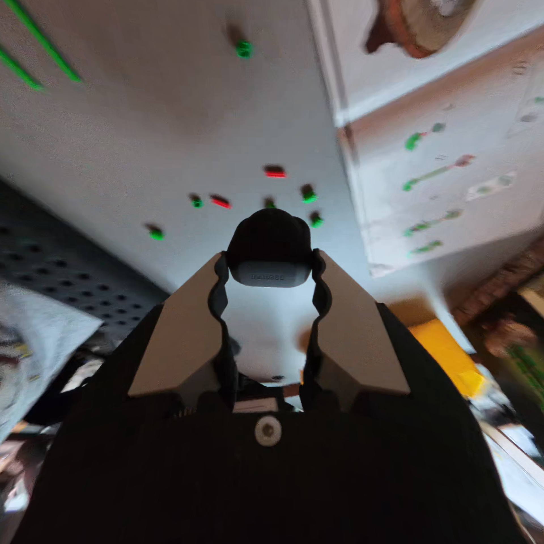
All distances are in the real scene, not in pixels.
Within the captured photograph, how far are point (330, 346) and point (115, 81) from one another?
18.1 cm

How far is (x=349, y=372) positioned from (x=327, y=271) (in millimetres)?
54

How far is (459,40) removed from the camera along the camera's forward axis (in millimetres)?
127

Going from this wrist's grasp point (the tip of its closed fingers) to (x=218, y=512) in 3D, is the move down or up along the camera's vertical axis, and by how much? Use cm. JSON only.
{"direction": "down", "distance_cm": 5.5}

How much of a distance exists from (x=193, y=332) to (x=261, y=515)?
0.052 metres

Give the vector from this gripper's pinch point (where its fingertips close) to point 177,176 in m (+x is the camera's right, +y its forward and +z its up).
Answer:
(-0.072, 0.023, 0.060)

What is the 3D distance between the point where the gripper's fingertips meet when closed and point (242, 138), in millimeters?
83

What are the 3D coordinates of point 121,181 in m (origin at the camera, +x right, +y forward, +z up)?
(-0.116, 0.175, 0.070)

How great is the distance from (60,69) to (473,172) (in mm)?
294

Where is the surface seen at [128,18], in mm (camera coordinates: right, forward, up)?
(-71, 113, 126)

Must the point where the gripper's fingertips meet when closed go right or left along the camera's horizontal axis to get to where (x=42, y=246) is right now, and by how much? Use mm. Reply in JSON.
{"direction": "left", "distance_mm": 191}

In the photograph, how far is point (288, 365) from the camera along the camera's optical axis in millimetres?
541

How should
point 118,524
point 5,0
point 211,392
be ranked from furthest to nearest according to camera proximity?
point 5,0
point 211,392
point 118,524

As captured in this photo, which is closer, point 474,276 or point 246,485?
point 246,485

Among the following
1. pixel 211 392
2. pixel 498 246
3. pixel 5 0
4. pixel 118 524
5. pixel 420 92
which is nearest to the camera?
pixel 118 524

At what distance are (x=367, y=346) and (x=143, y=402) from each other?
0.067m

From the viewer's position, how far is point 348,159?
17.4 centimetres

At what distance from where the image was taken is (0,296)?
0.801 ft

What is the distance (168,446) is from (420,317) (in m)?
0.447

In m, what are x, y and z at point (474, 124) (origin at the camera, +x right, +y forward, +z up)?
(0.140, 0.158, 0.102)

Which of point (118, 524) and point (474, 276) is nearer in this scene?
point (118, 524)

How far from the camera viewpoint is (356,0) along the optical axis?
0.373 feet

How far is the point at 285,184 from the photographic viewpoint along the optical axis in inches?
7.41

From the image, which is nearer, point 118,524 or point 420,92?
point 118,524

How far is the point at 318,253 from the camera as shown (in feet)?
0.412

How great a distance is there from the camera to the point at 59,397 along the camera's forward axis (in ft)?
4.721

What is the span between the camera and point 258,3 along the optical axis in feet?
0.371
